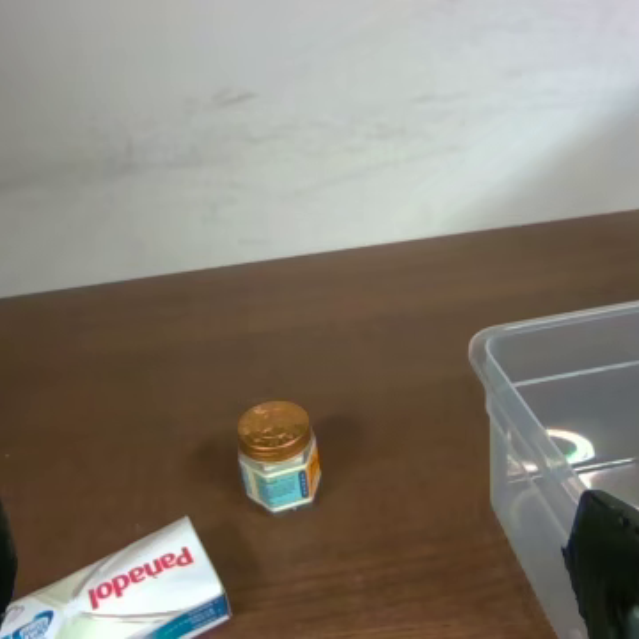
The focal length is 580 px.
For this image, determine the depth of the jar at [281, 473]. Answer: About 308 millimeters.
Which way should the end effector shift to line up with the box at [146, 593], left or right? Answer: Left.
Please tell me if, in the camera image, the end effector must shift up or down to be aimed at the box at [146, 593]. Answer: Down.
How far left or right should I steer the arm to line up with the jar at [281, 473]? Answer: Left by 7 millimeters.
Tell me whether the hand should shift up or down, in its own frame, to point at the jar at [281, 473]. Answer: Down.
